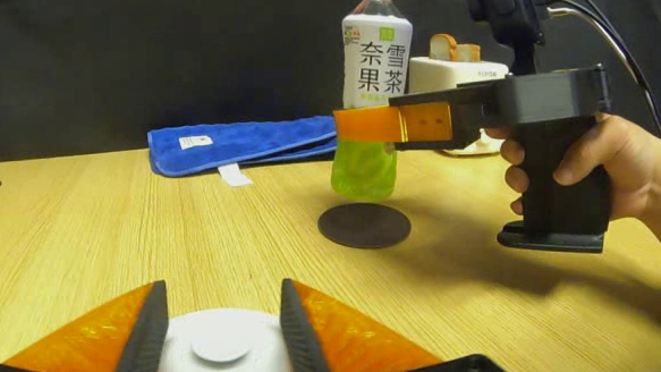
### Please report the distance between the lens and the wooden table at (37, 246). [inches]
10.8in

### Compare the depth of pixel (117, 168) and the bottle at (375, 65); which is closer to the camera?
the bottle at (375, 65)

### How far does the coaster at (364, 225) lie from the point of view of this shot? [inches]
15.0in

### Which sits further from the lens, pixel (92, 137) or pixel (231, 195)?
pixel (92, 137)

### Estimate the distance between the camera and the folded blue cloth at (242, 142). [inches]
22.3in

### distance from camera to pixel (170, 212)? [inches]
15.3in

### Between pixel (438, 189) and pixel (244, 345), which is at greater depth?
pixel (438, 189)

